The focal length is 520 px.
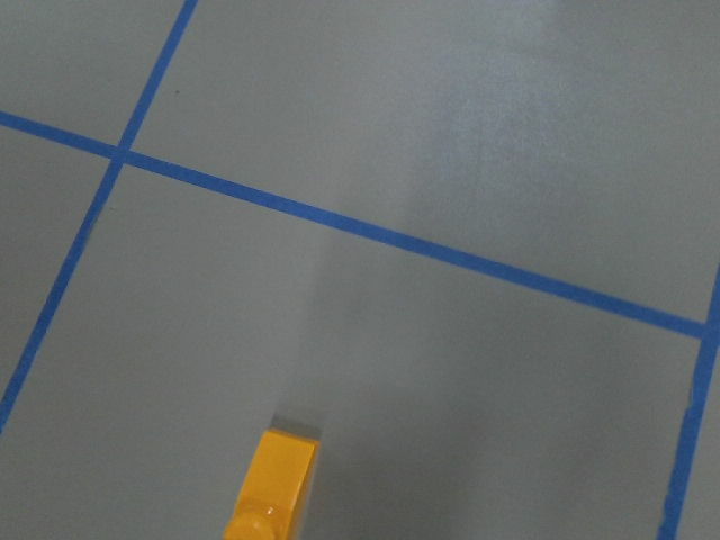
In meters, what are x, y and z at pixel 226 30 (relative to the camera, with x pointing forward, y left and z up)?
(0.378, 0.098, 0.173)

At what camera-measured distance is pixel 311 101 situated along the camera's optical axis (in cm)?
36.1

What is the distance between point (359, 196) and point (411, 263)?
2.24 inches

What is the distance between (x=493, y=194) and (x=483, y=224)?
2.2 centimetres

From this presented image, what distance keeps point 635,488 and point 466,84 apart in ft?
0.89

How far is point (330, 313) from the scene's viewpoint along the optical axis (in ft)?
1.08

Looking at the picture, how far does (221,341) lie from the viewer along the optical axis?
332mm

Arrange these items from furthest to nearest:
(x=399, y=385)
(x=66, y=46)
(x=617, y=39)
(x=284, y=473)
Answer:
(x=66, y=46)
(x=617, y=39)
(x=399, y=385)
(x=284, y=473)

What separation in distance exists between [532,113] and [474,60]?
5.5cm

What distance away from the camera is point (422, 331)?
0.32m

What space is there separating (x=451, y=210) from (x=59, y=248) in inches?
10.46

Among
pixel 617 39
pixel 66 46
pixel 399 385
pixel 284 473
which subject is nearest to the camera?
pixel 284 473

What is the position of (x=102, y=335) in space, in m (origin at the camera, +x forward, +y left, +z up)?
(0.339, 0.168, -0.044)

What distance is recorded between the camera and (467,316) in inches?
12.70

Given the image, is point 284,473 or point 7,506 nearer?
point 284,473

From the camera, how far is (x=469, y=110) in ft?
1.15

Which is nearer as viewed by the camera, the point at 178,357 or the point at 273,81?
the point at 178,357

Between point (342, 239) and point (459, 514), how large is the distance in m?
0.18

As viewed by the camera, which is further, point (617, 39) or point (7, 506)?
point (617, 39)

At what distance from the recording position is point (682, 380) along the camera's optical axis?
0.30m

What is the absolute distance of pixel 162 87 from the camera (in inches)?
14.68

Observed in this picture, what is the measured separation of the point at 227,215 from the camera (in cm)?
34.9

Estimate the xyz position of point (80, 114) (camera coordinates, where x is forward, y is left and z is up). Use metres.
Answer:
(0.374, 0.202, 0.111)
